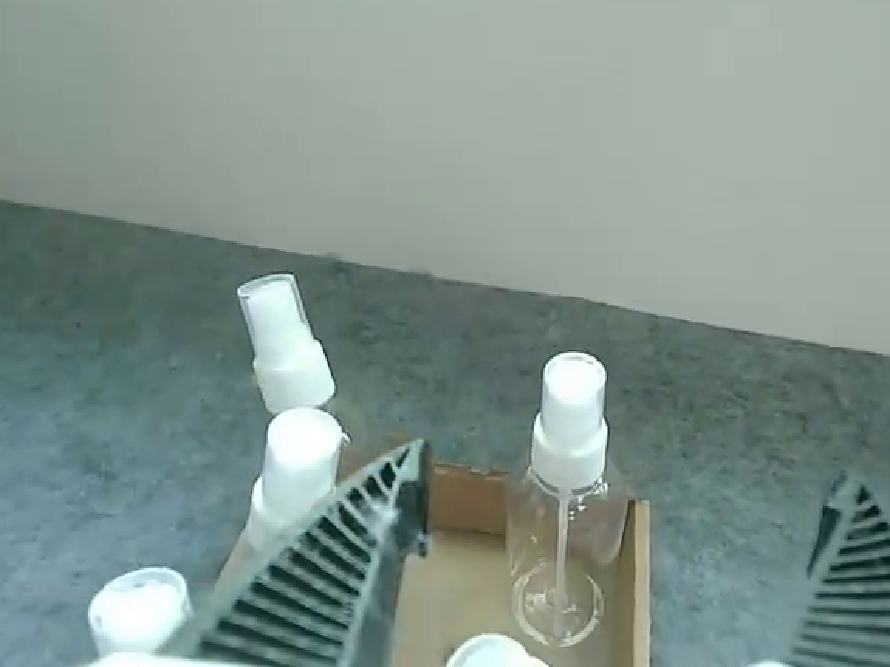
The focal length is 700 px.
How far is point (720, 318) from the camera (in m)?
0.415
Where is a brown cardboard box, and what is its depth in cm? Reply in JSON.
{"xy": [455, 598], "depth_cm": 28.8}
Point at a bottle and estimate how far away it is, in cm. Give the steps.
Pixel: (568, 500)
Edges: (506, 499), (627, 499)
Span in the image = 627 - 506 = 121 px
True span ≈ 4.1 cm
Distance = focal length * true span / span in the image = 700 * 4.1 / 121 = 23.7 cm
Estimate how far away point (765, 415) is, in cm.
36.5
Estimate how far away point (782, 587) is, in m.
0.294
